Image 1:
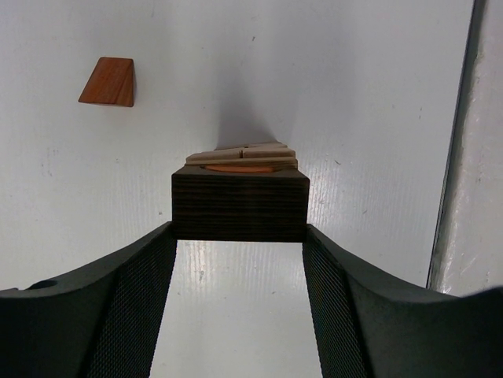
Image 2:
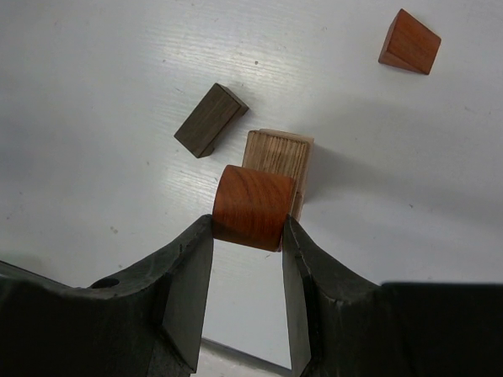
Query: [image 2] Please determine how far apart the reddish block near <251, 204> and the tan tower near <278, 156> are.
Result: 3.4cm
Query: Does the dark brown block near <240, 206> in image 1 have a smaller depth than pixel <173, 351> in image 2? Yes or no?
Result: No
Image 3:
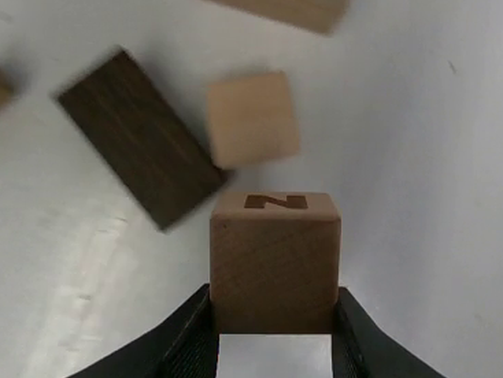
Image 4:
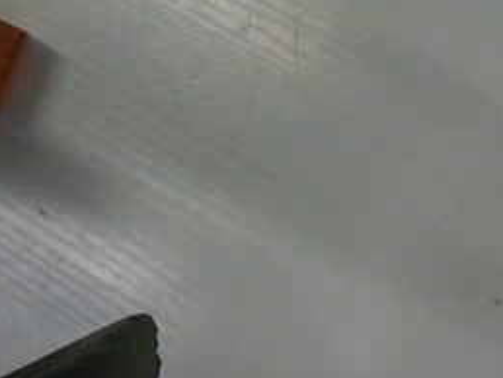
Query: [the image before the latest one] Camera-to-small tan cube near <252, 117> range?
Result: 18.7cm
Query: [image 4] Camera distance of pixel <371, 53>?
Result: 26.6cm
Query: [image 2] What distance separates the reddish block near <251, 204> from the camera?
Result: 14.6cm
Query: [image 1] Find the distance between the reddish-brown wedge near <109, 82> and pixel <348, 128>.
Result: 21.6cm
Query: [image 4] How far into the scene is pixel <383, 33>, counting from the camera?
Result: 26.5cm
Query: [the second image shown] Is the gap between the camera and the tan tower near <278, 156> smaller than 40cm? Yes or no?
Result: Yes
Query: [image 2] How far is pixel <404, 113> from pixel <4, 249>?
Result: 45.3cm
